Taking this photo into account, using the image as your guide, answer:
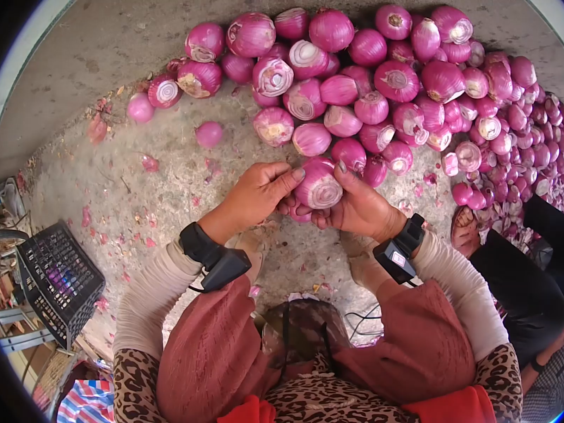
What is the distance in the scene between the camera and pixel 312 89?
1.123 feet

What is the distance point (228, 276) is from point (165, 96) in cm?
38.7

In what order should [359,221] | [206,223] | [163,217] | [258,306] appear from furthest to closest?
[258,306], [163,217], [359,221], [206,223]

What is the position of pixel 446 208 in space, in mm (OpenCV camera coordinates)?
(471, -5, 492)

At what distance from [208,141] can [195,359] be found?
380mm

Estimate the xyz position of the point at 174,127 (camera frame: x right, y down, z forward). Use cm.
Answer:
(-25.4, -19.1, 43.4)

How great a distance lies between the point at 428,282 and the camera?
0.847ft

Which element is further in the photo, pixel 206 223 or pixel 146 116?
pixel 146 116

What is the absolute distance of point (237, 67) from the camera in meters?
0.348

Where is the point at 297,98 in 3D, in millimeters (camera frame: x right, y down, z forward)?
(25, -204, 353)

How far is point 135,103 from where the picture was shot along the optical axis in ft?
1.191

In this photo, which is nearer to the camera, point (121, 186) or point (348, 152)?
point (348, 152)

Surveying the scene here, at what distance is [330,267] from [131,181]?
1.894 ft

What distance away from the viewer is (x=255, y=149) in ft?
1.493

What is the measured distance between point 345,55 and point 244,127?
0.883 feet

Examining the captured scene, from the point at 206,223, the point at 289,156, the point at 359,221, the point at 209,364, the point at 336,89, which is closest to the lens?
the point at 209,364

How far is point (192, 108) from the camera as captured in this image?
0.423m

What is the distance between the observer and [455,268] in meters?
0.233

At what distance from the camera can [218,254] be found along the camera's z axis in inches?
10.31

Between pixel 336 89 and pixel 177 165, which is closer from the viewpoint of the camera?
pixel 336 89

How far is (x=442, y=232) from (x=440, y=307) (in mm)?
415

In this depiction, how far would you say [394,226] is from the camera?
27.9 cm

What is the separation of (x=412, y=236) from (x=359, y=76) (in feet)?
0.977
